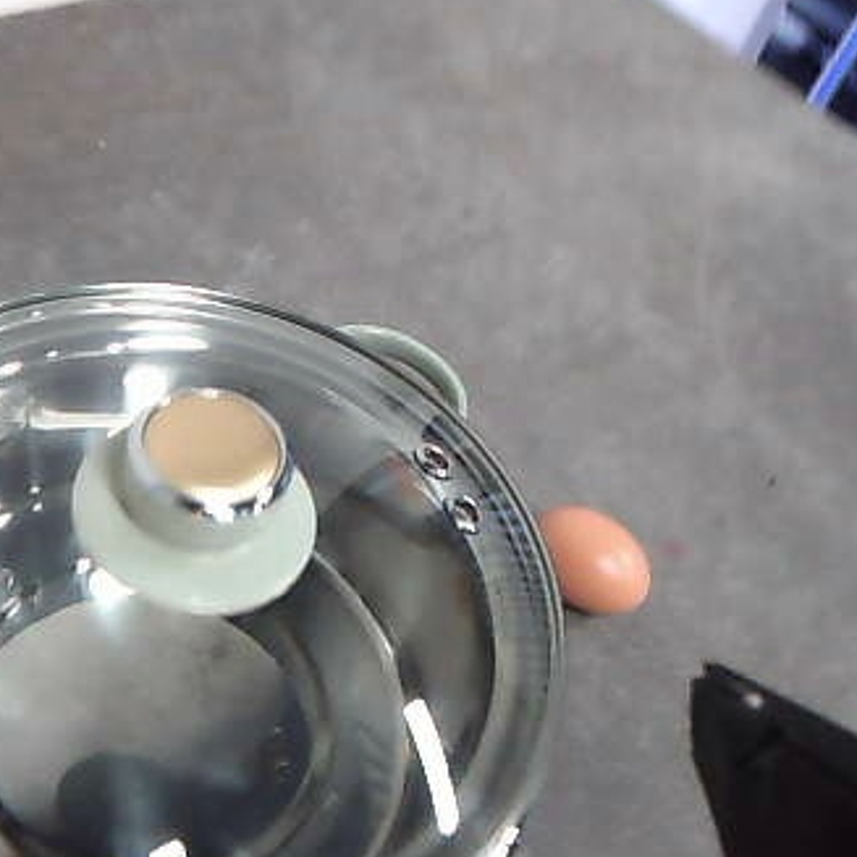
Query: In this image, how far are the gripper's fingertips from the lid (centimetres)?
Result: approximately 19.1 centimetres
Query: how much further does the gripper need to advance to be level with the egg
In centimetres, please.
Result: approximately 37.2 centimetres
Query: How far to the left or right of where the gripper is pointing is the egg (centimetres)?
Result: right: 13.9 centimetres
